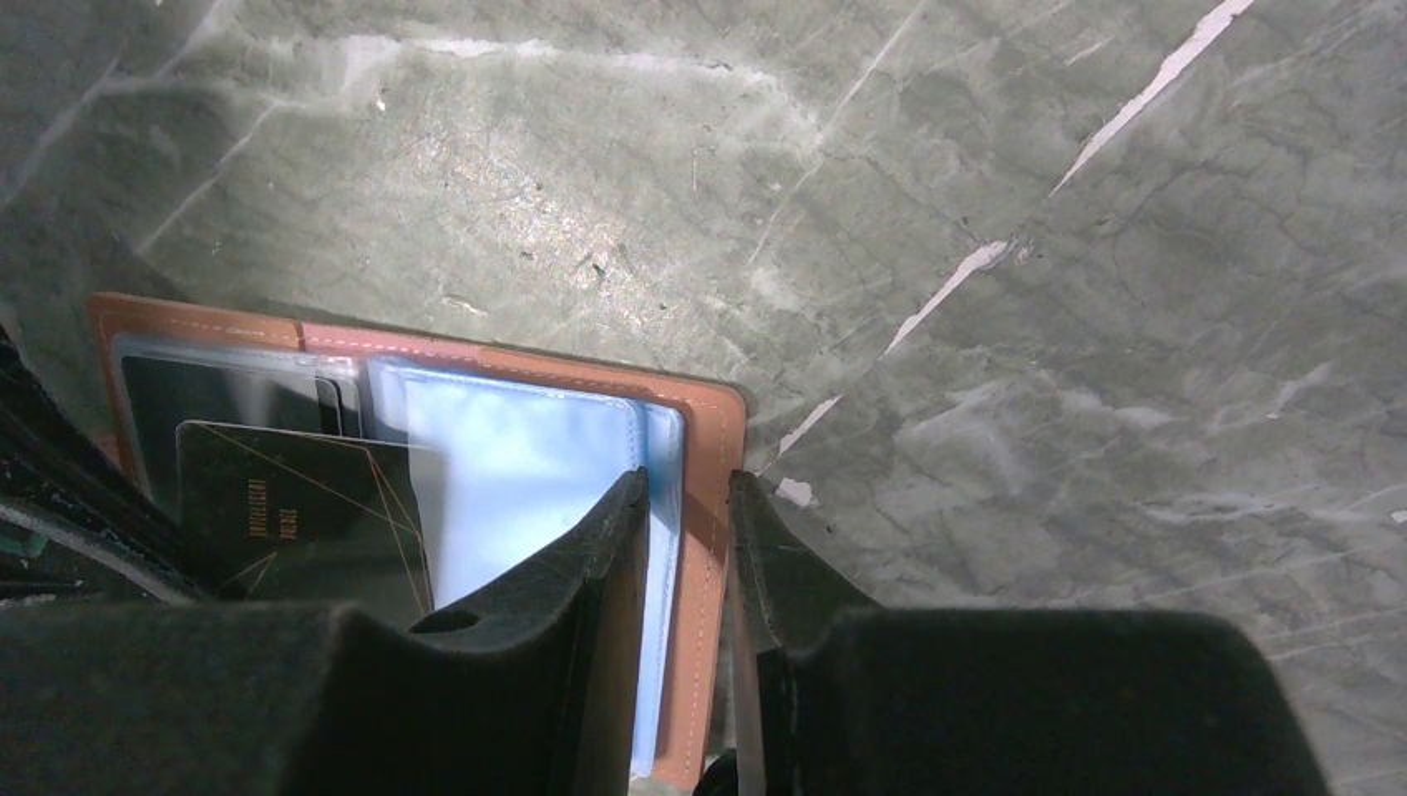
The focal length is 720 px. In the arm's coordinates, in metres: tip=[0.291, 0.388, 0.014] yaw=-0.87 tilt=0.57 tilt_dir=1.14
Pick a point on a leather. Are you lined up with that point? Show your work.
Leather: pixel (710, 405)
Where the gripper would land: (695, 475)
Error right in the picture ~ 0.004 m
Error up in the picture ~ 0.017 m
Picture right, in the arm's axes = (cos(yaw), sin(yaw)) = (cos(-0.87), sin(-0.87)) = (0.645, -0.764)
Picture up, in the arm's axes = (-sin(yaw), cos(yaw)) = (0.764, 0.645)
Move = error right * picture right + error up * picture up = 0.004 * (0.645, -0.764) + 0.017 * (0.764, 0.645) = (0.016, 0.008) m
Target = tip + move = (0.291, 0.388) + (0.016, 0.008) = (0.307, 0.396) m
Distance to move = sqrt(0.016**2 + 0.008**2) = 0.018 m
Lined up (within 0.02 m)? 0.018 < 0.02, so yes
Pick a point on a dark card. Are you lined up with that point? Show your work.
Dark card: pixel (301, 504)
Where the gripper would land: (695, 475)
Error right in the picture ~ -0.093 m
Error up in the picture ~ -0.014 m
Picture right, in the arm's axes = (cos(yaw), sin(yaw)) = (cos(-0.87), sin(-0.87)) = (0.645, -0.764)
Picture up, in the arm's axes = (-sin(yaw), cos(yaw)) = (0.764, 0.645)
Move = error right * picture right + error up * picture up = -0.093 * (0.645, -0.764) + (-0.014) * (0.764, 0.645) = (-0.071, 0.062) m
Target = tip + move = (0.291, 0.388) + (-0.071, 0.062) = (0.220, 0.450) m
Distance to move = sqrt((-0.071)**2 + 0.062**2) = 0.094 m
Lined up (within 0.02 m)? 0.094 >= 0.02, so no
